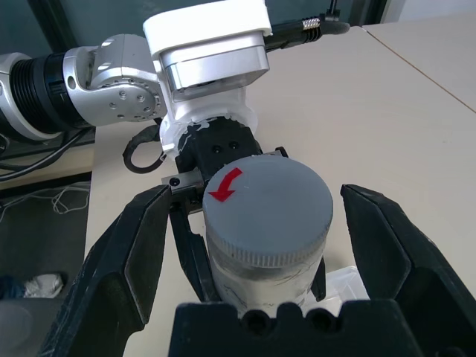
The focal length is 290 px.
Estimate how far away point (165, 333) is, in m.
0.252
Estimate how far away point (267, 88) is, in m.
0.533
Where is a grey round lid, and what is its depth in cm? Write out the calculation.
Location: (268, 204)
Endpoints: (204, 210), (332, 210)
Span in the image = 332 - 204 = 128 px
True span ~ 4.7 cm
Distance from the camera = focal length * true span / span in the image = 290 * 4.7 / 128 = 10.6 cm
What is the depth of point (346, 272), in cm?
27.0
